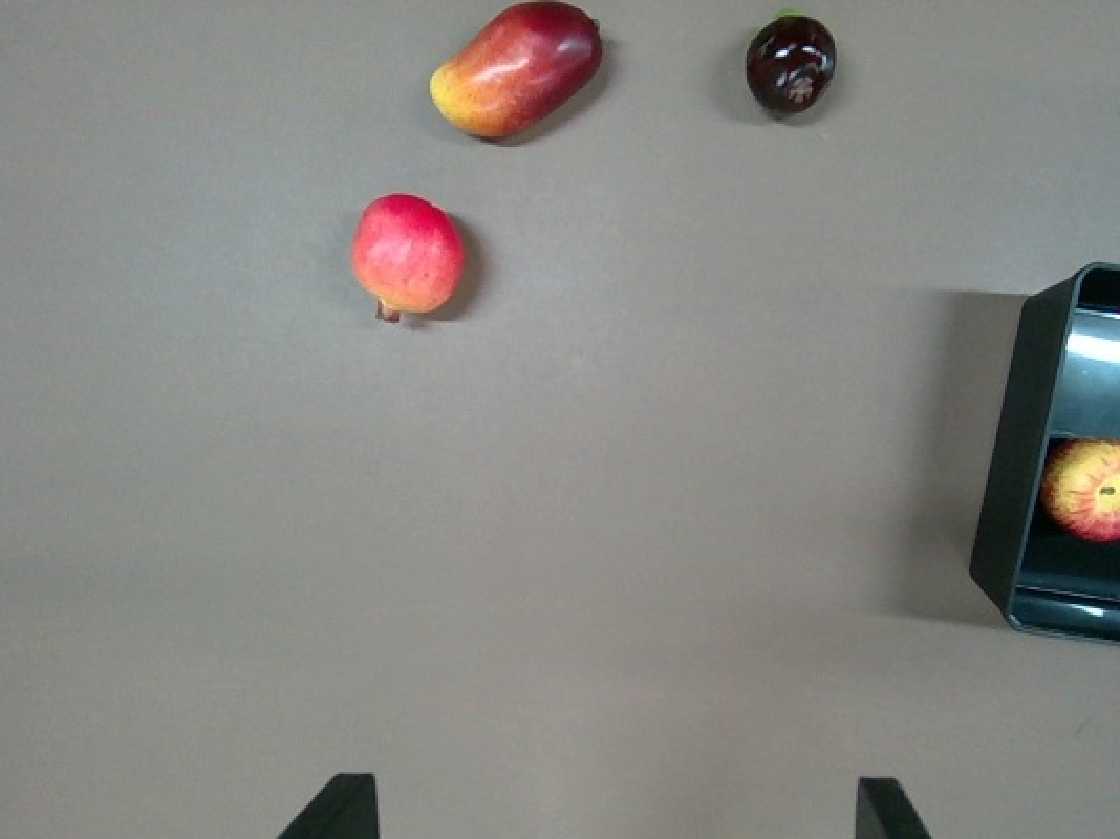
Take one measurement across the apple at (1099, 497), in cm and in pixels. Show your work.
Real span: about 7.2 cm
Opposite edges: (1099, 439), (1099, 542)
Span in pixels = 542 - 439 = 103 px
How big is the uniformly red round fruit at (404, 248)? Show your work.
Real span: about 7.8 cm
Opposite edges: (379, 197), (433, 306)
Span in pixels = sqrt((433 - 379)^2 + (306 - 197)^2) = 122 px
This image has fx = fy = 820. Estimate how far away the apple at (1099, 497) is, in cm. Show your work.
Depth = focal length * real span / span in pixels = 820 * 7.2 / 103 = 57.3 cm
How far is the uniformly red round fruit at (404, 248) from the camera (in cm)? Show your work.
Depth = focal length * real span / span in pixels = 820 * 7.8 / 122 = 52.4 cm
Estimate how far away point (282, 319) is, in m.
0.620
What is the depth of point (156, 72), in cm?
59.3
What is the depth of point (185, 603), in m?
0.660
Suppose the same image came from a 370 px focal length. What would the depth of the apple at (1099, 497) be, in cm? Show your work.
Depth = focal length * real span / span in pixels = 370 * 7.2 / 103 = 25.9 cm
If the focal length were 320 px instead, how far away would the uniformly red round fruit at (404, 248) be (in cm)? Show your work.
Depth = focal length * real span / span in pixels = 320 * 7.8 / 122 = 20.5 cm
